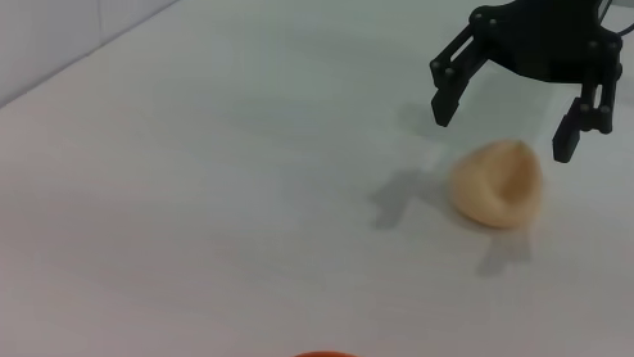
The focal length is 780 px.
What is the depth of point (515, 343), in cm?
40.4
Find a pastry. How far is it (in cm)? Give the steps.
Pixel: (494, 181)
Edges: (448, 181), (540, 187)
Size in the image = sqrt((540 - 448)**2 + (187 - 181)**2) = 92 px
Actual size ~ 5.7 cm
Depth = focal length * actual size / size in the image = 780 * 5.7 / 92 = 48.3 cm
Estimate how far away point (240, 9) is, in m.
0.773
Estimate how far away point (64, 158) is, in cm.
51.0
